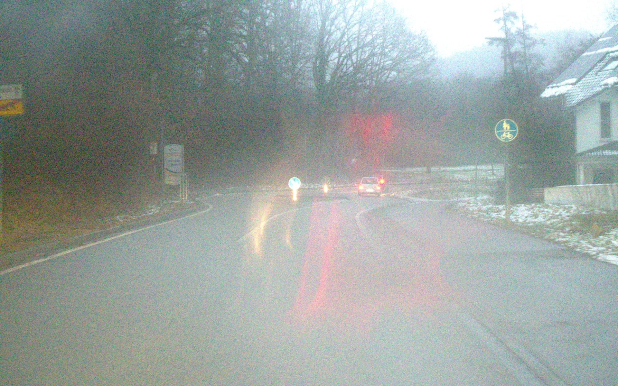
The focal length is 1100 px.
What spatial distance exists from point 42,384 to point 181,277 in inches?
324

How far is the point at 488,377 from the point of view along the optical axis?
332 inches

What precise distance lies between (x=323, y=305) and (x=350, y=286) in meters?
2.28

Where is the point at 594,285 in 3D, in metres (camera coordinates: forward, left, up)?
(14.99, -3.91, -1.30)

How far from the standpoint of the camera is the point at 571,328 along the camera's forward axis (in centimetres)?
1075

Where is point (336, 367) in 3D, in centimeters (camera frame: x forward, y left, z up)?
(882, -24, -142)

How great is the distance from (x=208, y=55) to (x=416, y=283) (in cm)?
3877

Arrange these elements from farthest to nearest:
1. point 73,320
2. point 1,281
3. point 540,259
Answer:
point 540,259
point 1,281
point 73,320

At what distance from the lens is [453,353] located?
9.52 meters

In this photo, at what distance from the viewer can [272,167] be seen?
54.7m

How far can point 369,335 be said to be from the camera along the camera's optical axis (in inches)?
422

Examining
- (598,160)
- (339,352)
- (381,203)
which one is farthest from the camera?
(381,203)

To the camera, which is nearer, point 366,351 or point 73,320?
point 366,351

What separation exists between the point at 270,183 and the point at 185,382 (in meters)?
46.7

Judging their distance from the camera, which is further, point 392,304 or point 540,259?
point 540,259

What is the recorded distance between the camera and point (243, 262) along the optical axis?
1894cm

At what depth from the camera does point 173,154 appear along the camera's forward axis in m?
63.9

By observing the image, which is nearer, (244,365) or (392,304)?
(244,365)

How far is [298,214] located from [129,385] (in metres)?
46.9

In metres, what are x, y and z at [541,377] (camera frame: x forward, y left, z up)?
(8.52, -1.82, -1.45)

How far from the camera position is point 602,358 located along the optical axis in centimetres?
916

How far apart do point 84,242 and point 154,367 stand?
47.7ft

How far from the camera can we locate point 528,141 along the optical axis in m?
29.2
